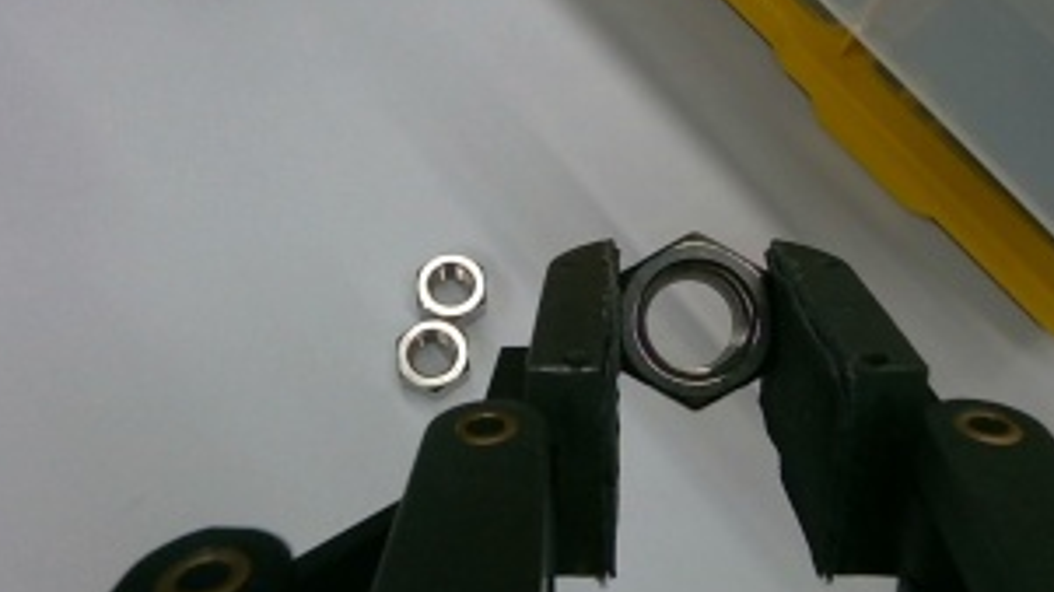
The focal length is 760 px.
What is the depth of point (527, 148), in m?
0.269
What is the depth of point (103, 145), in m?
0.243
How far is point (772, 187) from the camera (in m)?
0.280
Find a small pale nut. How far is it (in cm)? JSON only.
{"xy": [432, 334], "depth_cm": 23.3}
